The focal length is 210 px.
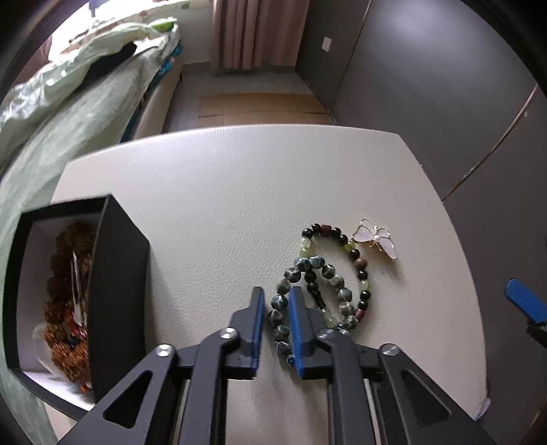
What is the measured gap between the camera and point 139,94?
1.256ft

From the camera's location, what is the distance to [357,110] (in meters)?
0.74

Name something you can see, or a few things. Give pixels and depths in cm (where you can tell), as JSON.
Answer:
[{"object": "white butterfly brooch", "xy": [376, 240], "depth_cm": 14.5}, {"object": "white table", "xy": [222, 205], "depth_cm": 14.9}, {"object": "open black box", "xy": [119, 281], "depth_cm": 8.6}, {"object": "dark grey wall", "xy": [427, 86]}]

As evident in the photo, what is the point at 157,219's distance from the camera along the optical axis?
0.14 meters

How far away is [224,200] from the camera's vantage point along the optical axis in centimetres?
15.1

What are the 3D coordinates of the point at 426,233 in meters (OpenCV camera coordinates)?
(0.143, -0.005, 0.162)

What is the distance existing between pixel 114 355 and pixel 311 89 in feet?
4.74

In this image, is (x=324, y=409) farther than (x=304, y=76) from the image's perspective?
No

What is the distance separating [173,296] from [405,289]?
16.6 cm

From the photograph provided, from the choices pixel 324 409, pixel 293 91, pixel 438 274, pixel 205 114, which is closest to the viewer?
pixel 324 409

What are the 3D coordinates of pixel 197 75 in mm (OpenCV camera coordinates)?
(-540, -1130, 1068)

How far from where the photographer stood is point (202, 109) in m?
0.89

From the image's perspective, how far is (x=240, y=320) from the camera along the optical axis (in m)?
0.09

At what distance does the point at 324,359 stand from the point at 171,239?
0.394ft

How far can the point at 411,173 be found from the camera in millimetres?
194

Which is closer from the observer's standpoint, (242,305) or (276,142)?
(242,305)

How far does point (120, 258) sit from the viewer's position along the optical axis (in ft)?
0.29

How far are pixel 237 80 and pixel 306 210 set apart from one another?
1.36m
